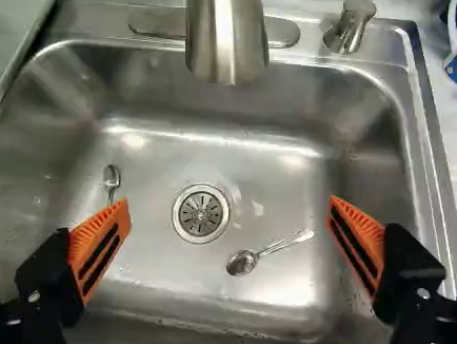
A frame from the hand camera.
> What's the distance from my viewpoint to the drain at (x=201, y=213)?
A: 235 mm
B: 498 mm
B
> check: width of the drain at (x=201, y=213) < 300 mm?
A: Yes
B: No
A
